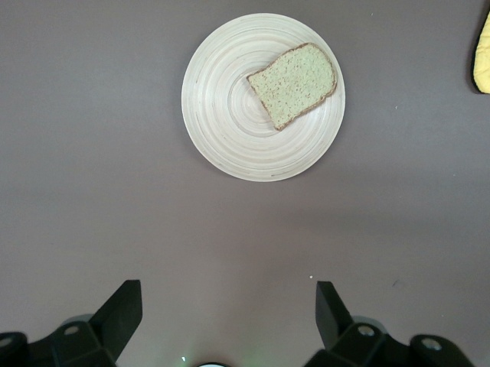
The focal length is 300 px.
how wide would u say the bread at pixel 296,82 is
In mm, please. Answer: About 140 mm.
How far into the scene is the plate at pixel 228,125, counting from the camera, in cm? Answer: About 58.5 cm from the camera.
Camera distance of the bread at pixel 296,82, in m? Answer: Estimated at 0.539 m.
